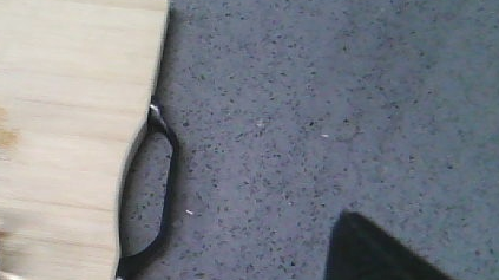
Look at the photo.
Q1. Gripper aimed at the board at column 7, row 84, within 4 centimeters? Format: JSON
A1. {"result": false}

Q2. What is the vertical displacement of the black loop handle from the gripper axis in the gripper's frame (centimetres)? Format: JSON Count down as positive.
A2. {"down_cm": 10.0}

Q3. How far forward is the black loop handle, measured from the fingertips along where the gripper points (centimetres)? Format: JSON
A3. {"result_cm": 13.4}

Q4. remaining gripper advance to the board (centimetres)? Format: JSON
A4. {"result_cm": 21.8}

Q5. Determine if the black loop handle is positioned left of the end effector. Format: JSON
A5. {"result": true}

